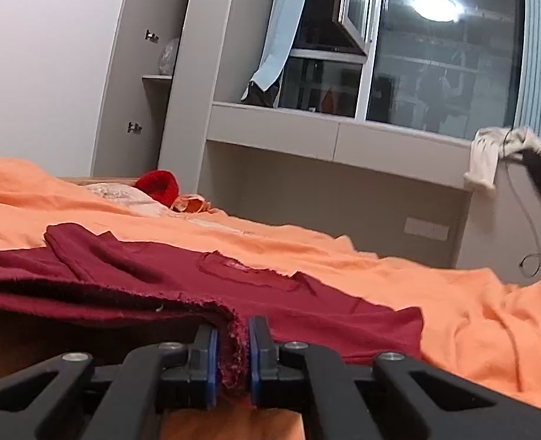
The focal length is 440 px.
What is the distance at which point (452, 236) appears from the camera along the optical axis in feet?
7.659

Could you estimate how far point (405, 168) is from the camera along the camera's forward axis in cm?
192.7

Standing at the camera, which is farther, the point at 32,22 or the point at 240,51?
the point at 240,51

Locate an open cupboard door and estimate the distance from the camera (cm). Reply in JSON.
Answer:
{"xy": [138, 47], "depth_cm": 236.3}

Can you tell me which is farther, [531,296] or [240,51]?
[240,51]

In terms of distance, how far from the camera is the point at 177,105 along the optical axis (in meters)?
2.331

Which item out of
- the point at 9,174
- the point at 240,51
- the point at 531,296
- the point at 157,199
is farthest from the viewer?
the point at 240,51

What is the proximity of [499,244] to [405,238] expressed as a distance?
0.707 meters

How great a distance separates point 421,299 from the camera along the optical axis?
2.170 ft

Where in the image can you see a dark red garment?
(168, 278)

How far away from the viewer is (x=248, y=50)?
2.457m

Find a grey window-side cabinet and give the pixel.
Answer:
(334,147)

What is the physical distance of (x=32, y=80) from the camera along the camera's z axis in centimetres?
179.0

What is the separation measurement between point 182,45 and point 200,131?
0.520 metres

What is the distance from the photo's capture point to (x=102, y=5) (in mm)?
2033

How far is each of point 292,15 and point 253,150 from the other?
0.880m

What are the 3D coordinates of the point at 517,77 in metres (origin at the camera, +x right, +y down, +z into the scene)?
(1.642, -0.928, 2.455)

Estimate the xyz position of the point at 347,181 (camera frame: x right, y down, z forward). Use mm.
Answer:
(447, -223, 2530)

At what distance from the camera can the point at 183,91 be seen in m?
2.315

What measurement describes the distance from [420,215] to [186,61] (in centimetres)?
157.1
